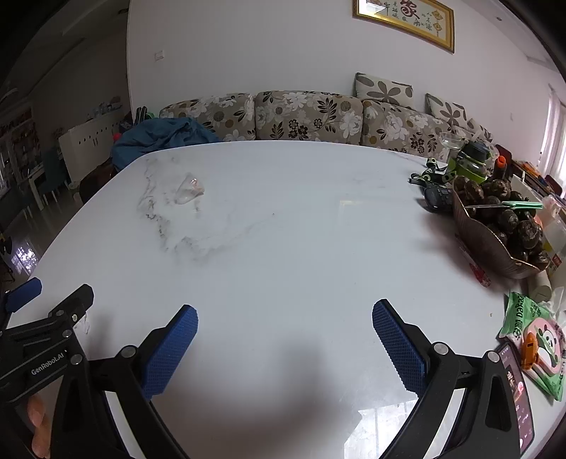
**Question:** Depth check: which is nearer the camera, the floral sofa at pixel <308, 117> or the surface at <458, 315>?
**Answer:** the surface at <458, 315>

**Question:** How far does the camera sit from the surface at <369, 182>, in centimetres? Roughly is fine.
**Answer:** 38cm

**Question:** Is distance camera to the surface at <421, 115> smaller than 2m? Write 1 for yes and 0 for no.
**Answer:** 1

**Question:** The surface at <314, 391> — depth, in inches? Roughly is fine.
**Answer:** 5in

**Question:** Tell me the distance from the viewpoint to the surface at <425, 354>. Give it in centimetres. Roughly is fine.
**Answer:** 6cm

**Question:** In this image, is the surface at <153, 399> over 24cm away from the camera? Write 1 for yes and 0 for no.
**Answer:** 0

